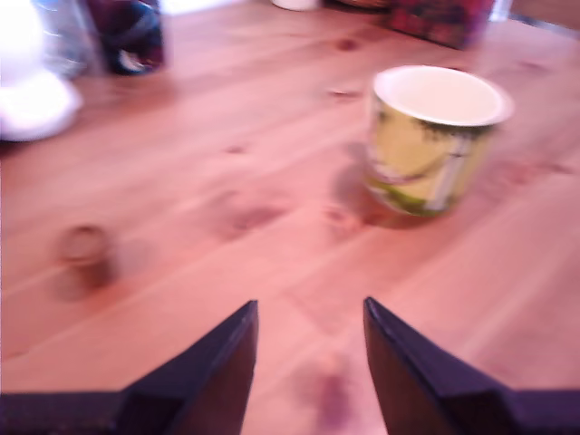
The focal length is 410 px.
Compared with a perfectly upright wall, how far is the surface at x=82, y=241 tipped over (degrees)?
87
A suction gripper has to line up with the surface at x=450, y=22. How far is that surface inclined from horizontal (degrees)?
89
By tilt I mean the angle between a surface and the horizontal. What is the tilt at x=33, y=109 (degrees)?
64
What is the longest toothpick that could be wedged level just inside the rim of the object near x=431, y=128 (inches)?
3.1
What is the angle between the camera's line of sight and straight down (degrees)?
46
